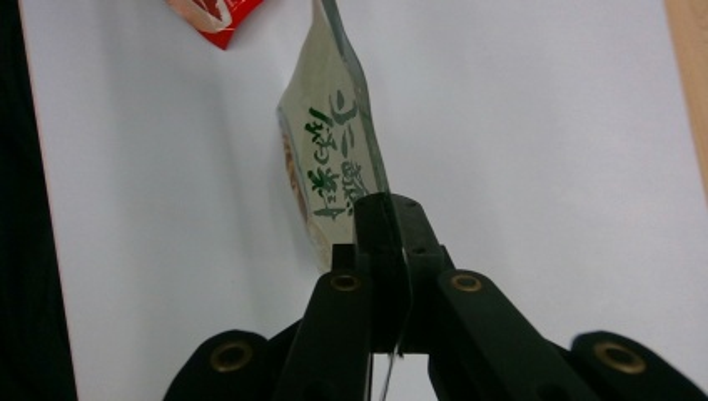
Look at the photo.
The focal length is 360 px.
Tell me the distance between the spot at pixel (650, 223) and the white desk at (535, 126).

130 mm

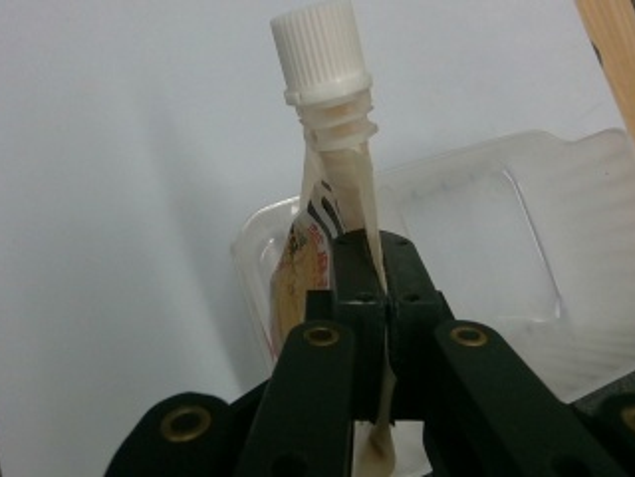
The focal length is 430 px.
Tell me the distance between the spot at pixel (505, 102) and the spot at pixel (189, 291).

274 mm

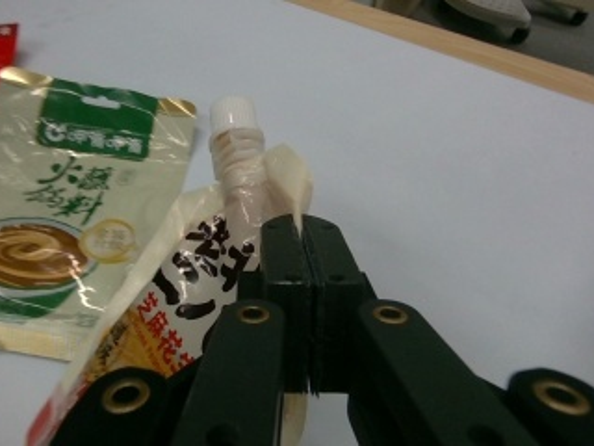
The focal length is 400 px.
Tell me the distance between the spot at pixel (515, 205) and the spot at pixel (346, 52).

193 mm

